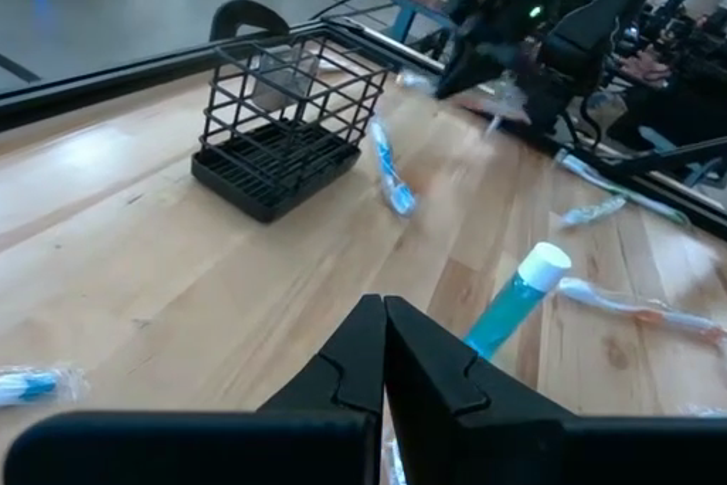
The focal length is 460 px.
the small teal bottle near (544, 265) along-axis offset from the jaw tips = 0.140 m
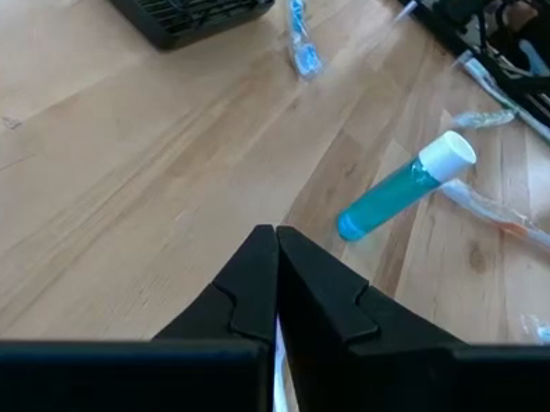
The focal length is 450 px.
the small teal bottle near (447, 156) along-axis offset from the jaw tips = 0.132 m
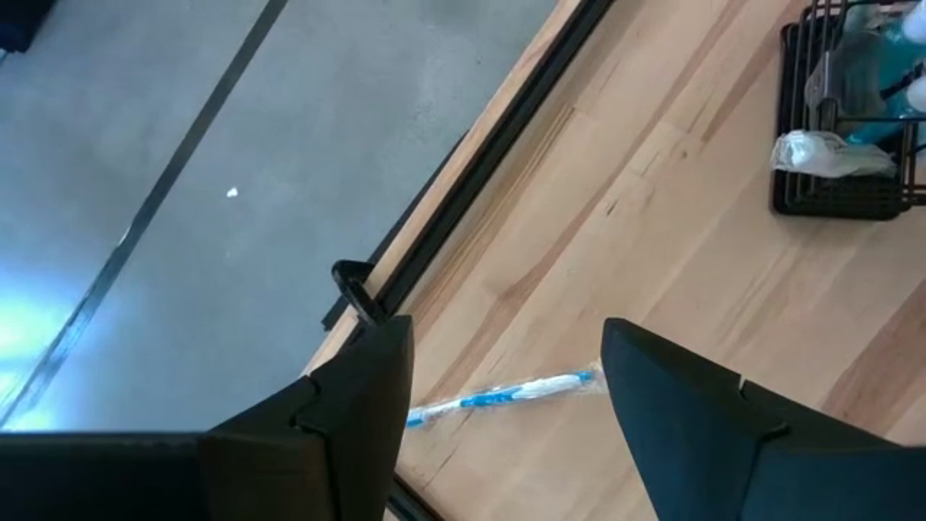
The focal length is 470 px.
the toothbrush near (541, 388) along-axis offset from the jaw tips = 0.246 m
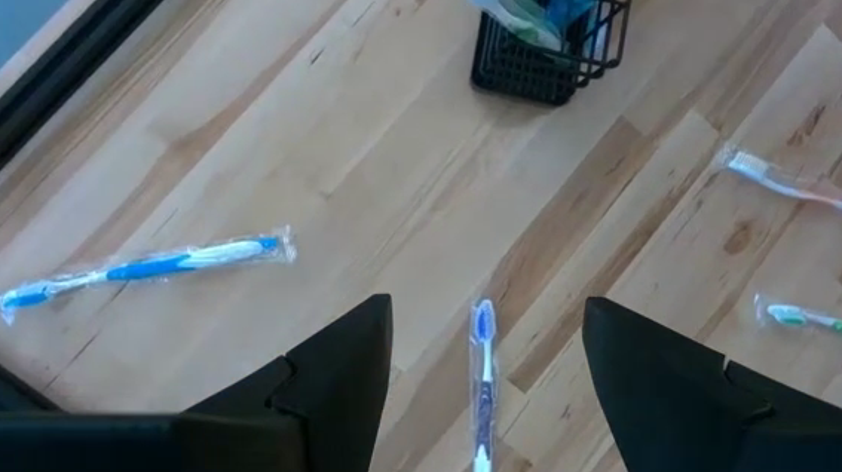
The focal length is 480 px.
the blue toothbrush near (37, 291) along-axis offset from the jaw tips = 0.202 m
